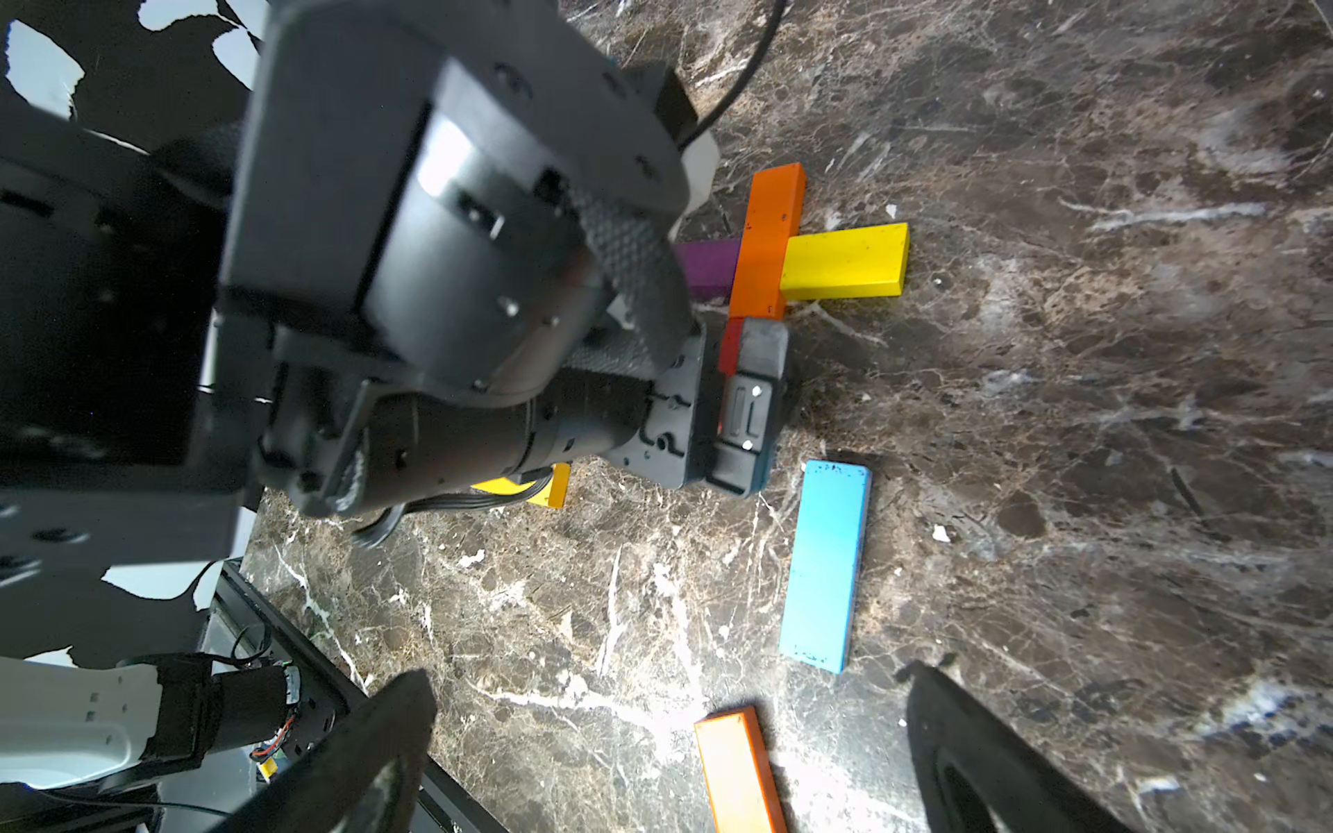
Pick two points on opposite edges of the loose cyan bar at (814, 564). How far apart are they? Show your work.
Actual size ≈ 2.9 cm
Edges: (791, 561), (857, 571)
Apparent size = sqrt((857 - 791)^2 + (571 - 561)^2) = 67 px
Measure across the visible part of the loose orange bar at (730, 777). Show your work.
Actual size ≈ 3.2 cm
Edges: (706, 784), (770, 768)
Apparent size = sqrt((770 - 706)^2 + (784 - 768)^2) = 66 px
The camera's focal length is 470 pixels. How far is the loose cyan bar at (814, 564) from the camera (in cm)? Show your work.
Depth = focal length * actual size / apparent size = 470 * 2.9 / 67 = 20.3 cm
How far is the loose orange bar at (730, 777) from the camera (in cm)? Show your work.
Depth = focal length * actual size / apparent size = 470 * 3.2 / 66 = 22.8 cm
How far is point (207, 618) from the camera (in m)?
0.653
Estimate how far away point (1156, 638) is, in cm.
16.5
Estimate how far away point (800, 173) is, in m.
0.270
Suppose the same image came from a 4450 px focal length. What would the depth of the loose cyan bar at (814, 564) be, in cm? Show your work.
Depth = focal length * actual size / apparent size = 4450 * 2.9 / 67 = 192.6 cm
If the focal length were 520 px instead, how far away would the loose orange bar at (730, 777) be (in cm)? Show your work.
Depth = focal length * actual size / apparent size = 520 * 3.2 / 66 = 25.2 cm
